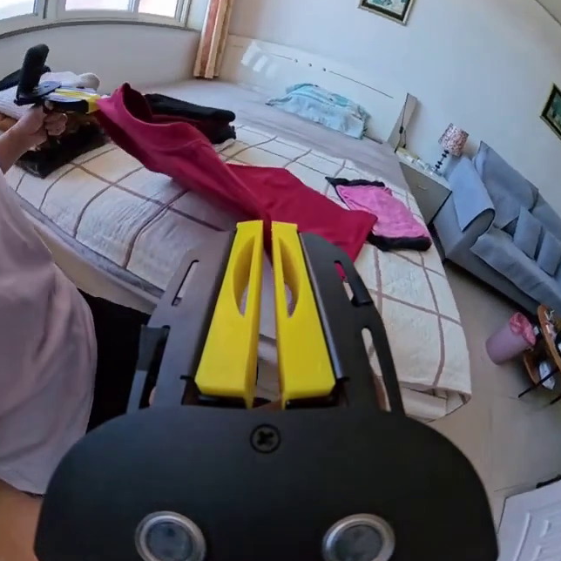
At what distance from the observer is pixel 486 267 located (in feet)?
5.47

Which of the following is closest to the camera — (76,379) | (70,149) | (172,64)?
(76,379)

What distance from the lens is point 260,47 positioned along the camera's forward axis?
171.1 cm

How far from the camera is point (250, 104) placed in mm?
1493

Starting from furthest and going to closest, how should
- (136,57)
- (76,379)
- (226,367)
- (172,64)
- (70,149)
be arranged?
1. (172,64)
2. (136,57)
3. (70,149)
4. (76,379)
5. (226,367)

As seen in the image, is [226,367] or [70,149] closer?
[226,367]

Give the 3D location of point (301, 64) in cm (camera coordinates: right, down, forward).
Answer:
(23.4, -206.2, 176.5)

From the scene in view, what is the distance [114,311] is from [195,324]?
45.4 cm

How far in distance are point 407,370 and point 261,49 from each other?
2814 millimetres

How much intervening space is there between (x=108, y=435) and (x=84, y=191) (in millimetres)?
722

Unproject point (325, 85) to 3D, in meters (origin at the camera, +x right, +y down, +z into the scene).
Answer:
(0.458, -1.848, 1.846)

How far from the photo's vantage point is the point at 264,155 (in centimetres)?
91.5

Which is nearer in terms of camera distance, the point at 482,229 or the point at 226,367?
the point at 226,367

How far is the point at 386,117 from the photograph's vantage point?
189.0cm

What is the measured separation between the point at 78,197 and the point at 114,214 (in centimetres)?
15.1

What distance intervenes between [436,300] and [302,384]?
0.70 m

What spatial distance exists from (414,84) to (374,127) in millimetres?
615

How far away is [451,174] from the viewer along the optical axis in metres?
1.93

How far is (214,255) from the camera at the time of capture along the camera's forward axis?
9.5cm

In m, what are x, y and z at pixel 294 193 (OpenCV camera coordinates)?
(0.045, -0.274, 0.739)

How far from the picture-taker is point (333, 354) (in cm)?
7.0

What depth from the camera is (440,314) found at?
571 millimetres

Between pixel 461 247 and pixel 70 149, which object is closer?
pixel 70 149
